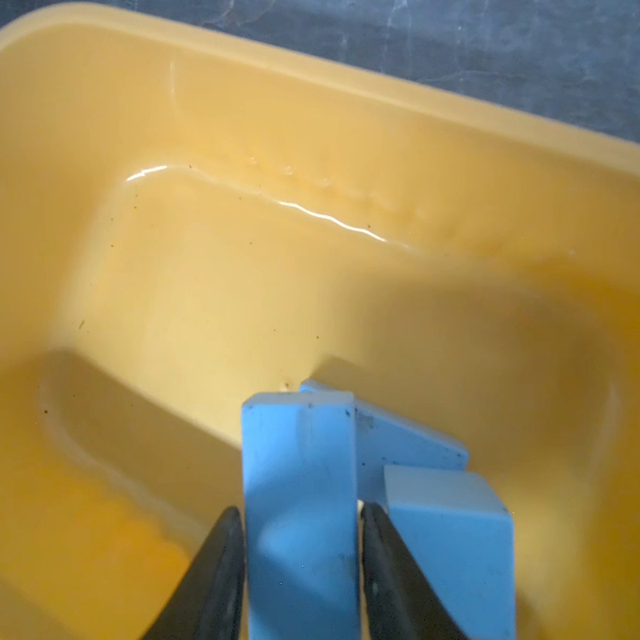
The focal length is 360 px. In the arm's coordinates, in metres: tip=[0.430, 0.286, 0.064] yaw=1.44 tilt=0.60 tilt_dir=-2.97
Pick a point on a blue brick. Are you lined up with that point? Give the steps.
Blue brick: at (298, 454)
Where the gripper would land if lowered vertically: (302, 522)
Offset right in the picture ≈ 0.001 m
Offset up in the picture ≈ 0.019 m
Picture right, in the arm's axes = (cos(yaw), sin(yaw)) = (cos(1.44), sin(1.44)) = (0.130, 0.991)
Picture up, in the arm's axes = (-sin(yaw), cos(yaw)) = (-0.991, 0.130)
Move = offset right · picture right + offset up · picture up = 0.001 · (0.130, 0.991) + 0.019 · (-0.991, 0.130) = (-0.019, 0.003) m
New position = tip + move = (0.430, 0.286) + (-0.019, 0.003) = (0.411, 0.289) m
Distance to move = √((-0.019)² + 0.003²) = 0.019 m
Lined up (within 0.02 m)? 0.019 < 0.02, so yes
